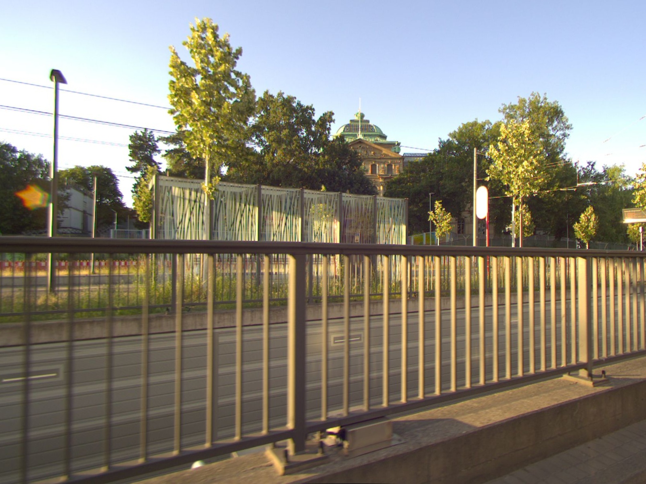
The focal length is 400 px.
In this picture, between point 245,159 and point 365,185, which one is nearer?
point 245,159

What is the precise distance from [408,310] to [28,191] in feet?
189

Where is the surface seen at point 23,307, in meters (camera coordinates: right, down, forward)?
(-4.61, 0.97, 6.49)

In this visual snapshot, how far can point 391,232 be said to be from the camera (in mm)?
12322

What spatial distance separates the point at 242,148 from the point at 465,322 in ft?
21.1

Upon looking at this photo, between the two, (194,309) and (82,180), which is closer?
(194,309)

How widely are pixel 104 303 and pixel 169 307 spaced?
1.25 metres

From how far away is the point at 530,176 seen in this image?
505 inches

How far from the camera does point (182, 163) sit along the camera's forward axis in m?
70.0

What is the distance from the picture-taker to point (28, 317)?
6.11 meters

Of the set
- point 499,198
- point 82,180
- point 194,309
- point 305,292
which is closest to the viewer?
point 194,309

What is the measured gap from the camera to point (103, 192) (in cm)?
7696

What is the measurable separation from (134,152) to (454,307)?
68316mm

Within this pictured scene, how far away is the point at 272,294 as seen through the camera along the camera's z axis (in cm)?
809

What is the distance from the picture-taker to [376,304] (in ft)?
27.2

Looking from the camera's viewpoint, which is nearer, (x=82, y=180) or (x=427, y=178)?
(x=427, y=178)

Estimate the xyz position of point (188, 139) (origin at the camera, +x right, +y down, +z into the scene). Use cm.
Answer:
(-270, -199, 828)

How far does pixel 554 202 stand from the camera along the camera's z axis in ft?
179

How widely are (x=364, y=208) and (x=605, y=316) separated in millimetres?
9067

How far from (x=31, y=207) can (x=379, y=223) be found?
51.0 m

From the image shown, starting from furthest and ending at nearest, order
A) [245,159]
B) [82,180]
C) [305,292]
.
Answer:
[82,180]
[245,159]
[305,292]

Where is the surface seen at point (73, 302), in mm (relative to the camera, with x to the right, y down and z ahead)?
(-3880, 914, 6496)

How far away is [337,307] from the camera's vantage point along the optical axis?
25.9 feet
